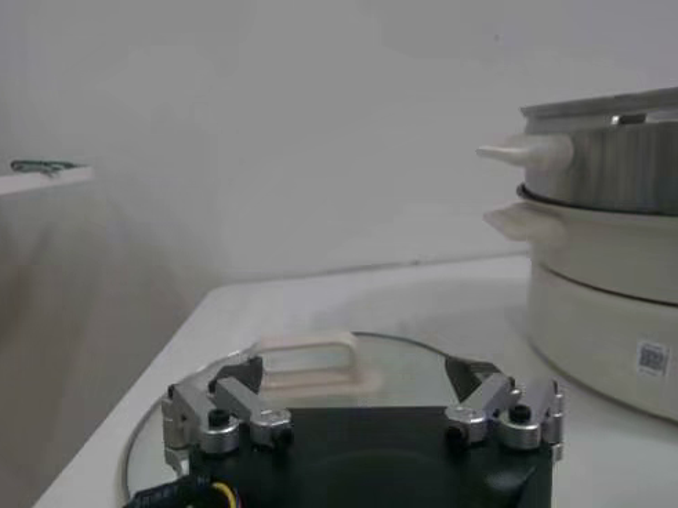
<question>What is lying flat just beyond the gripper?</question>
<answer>It is a round glass lid with a pale handle.</answer>
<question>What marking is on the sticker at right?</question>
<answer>A QR code</answer>
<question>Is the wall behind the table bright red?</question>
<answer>No, the wall is a plain whitish grey.</answer>
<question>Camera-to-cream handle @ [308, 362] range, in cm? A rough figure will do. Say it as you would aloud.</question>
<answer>Thirty-five centimetres.</answer>
